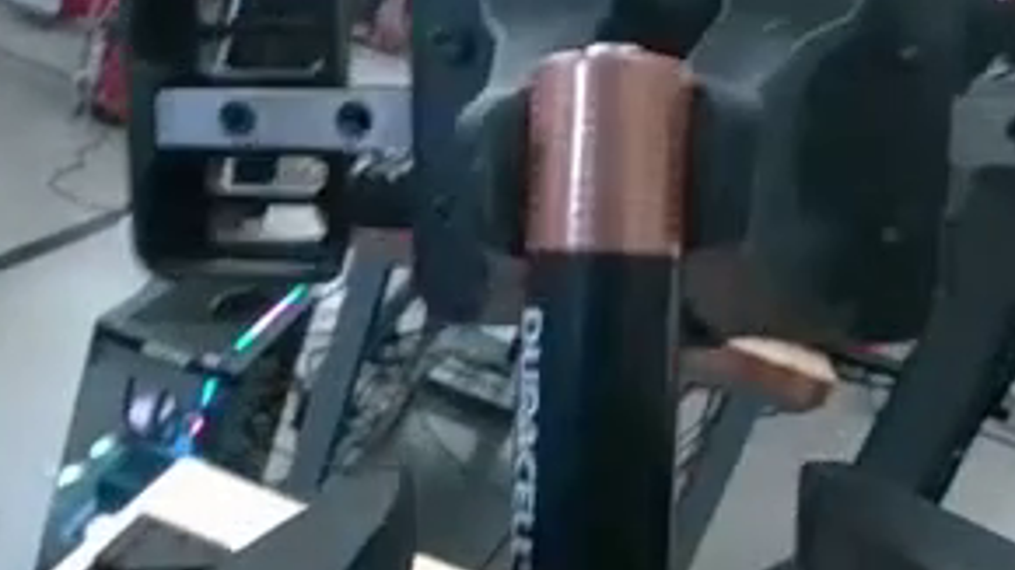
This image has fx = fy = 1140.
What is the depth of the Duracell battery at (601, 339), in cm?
10.1
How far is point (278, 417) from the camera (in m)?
1.947
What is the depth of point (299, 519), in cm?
9.0
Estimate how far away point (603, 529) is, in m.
0.100
